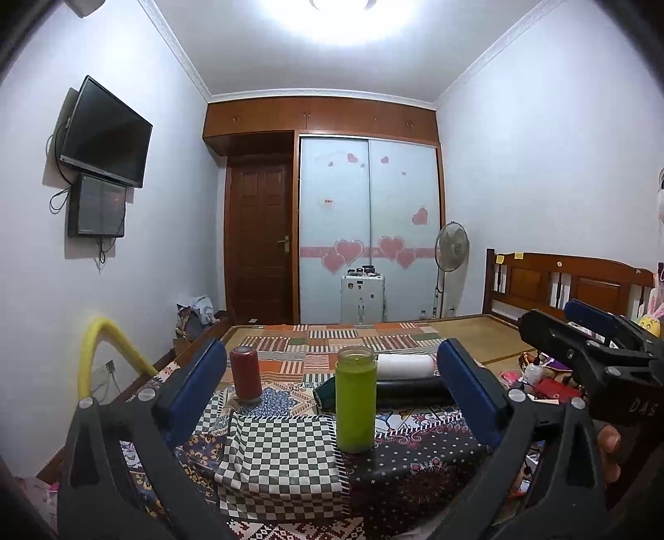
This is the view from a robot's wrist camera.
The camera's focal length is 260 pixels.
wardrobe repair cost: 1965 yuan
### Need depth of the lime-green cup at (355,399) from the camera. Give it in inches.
Approx. 12.7 in.

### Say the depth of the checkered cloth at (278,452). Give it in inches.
Approx. 12.8 in.

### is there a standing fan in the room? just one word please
yes

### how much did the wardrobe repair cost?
1965 yuan

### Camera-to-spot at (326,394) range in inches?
Approx. 17.8 in.

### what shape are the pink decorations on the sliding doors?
hearts

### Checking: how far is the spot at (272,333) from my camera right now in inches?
Approx. 57.3 in.

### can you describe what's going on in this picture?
it's a bedroom seen from between gripper fingers, with a few items sitting on patterned fabric up front. there's a wooden bed frame on the right, a screen mounted on the left wall, and a wardrobe and a door at the back.

